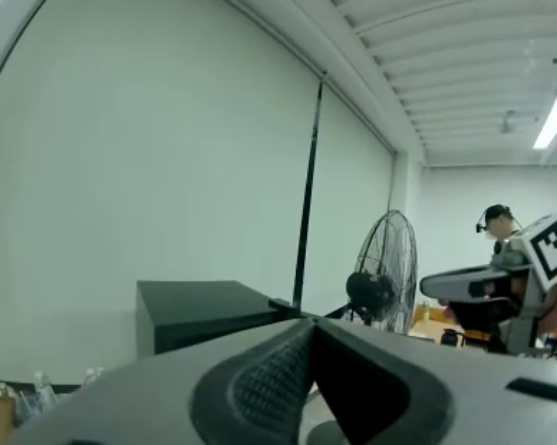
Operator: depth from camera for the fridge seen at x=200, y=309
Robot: Approximately 53.2 centimetres.
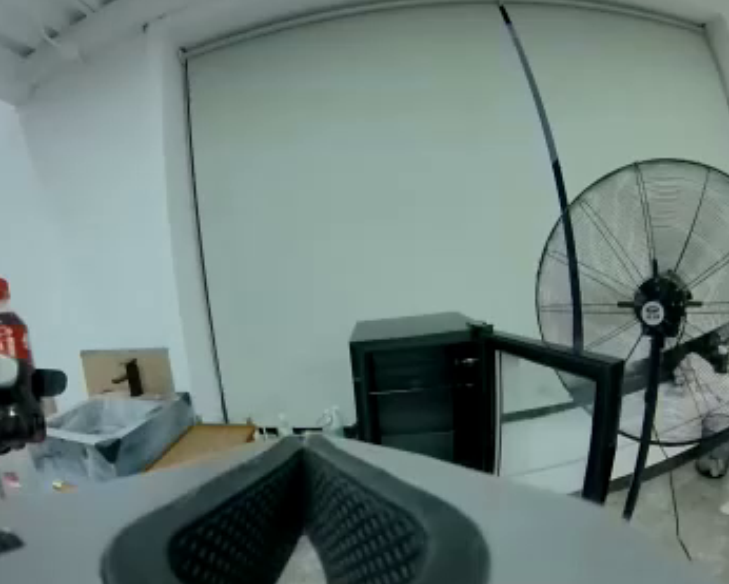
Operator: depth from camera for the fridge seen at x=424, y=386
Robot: Approximately 98.0 centimetres.
